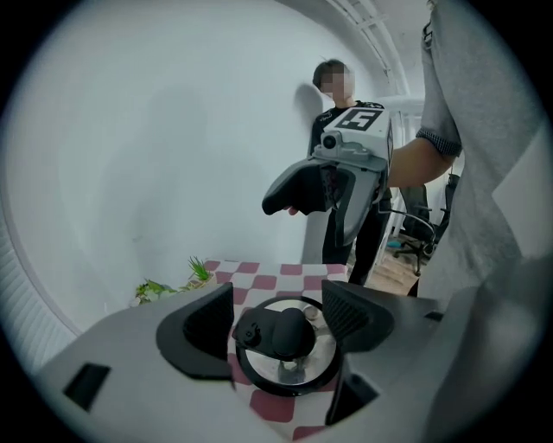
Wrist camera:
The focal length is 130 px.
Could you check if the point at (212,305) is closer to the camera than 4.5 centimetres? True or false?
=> False
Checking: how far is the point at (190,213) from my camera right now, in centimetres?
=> About 46.4 centimetres
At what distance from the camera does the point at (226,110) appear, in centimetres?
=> About 43.0 centimetres
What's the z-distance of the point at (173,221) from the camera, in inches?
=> About 16.9 inches
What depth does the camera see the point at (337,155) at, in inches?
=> About 5.9 inches
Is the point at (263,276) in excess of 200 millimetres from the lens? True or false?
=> True
